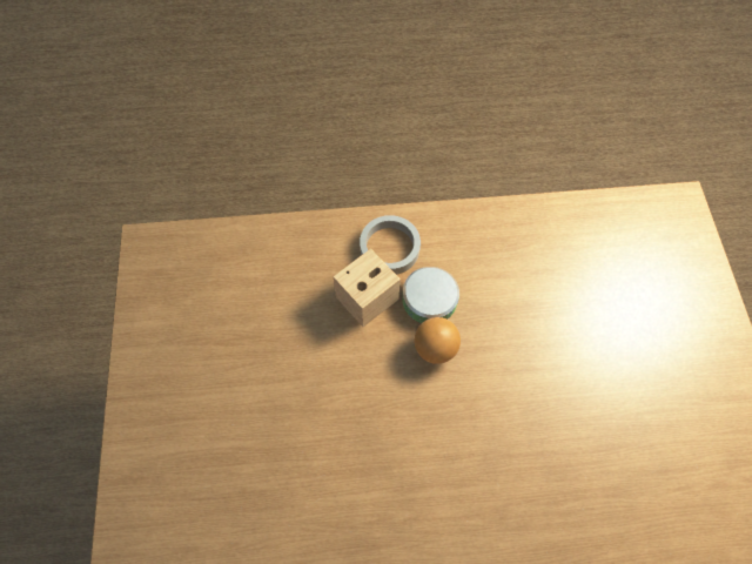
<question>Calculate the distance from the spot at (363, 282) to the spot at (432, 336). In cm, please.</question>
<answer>12.6</answer>
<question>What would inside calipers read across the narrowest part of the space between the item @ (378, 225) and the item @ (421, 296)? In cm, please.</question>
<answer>1.8</answer>
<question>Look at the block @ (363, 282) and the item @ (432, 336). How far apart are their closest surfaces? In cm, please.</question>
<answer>6.2</answer>
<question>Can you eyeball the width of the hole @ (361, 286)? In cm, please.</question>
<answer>1.6</answer>
